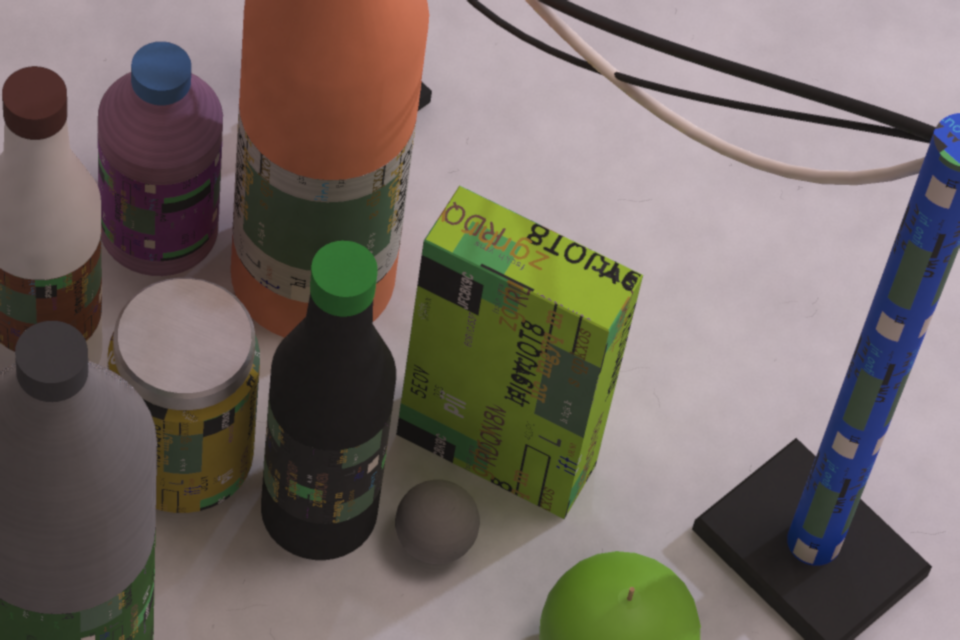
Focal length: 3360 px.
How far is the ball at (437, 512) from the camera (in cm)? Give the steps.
Actual size ~ 4.2 cm
Edges: (437, 479), (437, 563)
Size in pixels = 563 - 479 = 84 px
Depth = focal length * actual size / size in pixels = 3360 * 4.2 / 84 = 168.0 cm
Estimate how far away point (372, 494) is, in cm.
166.6
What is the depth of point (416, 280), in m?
1.792
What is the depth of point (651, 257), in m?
1.813
